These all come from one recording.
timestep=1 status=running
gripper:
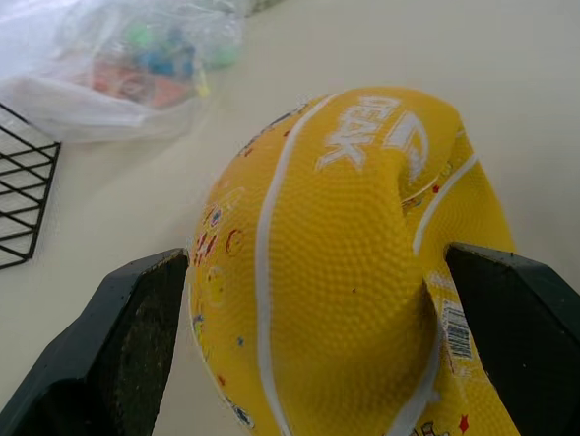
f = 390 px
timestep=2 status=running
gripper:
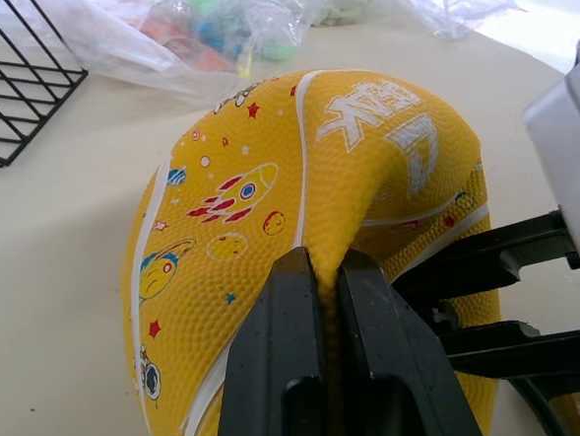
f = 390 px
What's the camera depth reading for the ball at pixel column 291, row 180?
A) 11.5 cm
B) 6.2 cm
A)
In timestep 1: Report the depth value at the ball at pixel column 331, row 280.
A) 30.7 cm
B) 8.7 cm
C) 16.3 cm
B)
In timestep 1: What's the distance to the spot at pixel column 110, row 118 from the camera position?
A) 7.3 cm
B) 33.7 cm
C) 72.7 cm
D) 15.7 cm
B)
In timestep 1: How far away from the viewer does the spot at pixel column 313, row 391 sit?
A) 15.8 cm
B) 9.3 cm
B)
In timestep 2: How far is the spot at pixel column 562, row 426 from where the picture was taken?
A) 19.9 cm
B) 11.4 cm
A)
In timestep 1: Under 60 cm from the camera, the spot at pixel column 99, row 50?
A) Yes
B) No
A)
